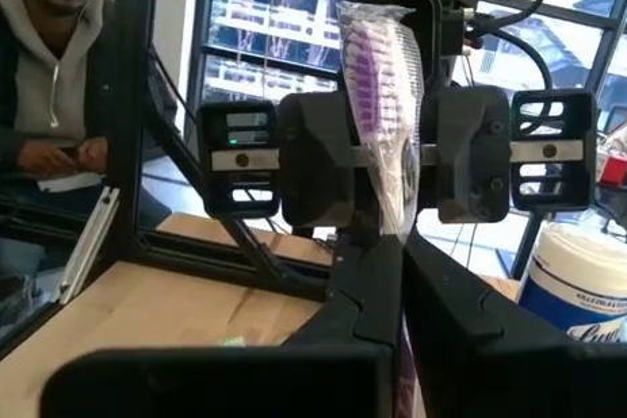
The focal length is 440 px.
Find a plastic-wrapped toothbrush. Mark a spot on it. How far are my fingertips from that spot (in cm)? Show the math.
Where the fingertips would meet: pixel (407, 248), depth ≈ 10.9 cm
Plastic-wrapped toothbrush: pixel (377, 60), depth ≈ 10.4 cm
Forward = object depth - fingertip depth = 10.4 - 10.9 = -0.5 cm
Right of the fingertips ≈ -0.8 cm
Down from the fingertips ≈ -4.6 cm
Total distance = √(forward² + right² + down²) = √((-0.5)² + (-0.8)² + (-4.6)²) = 4.7 cm
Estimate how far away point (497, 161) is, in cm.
18.2
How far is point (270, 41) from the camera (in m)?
3.316
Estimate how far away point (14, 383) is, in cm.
40.0
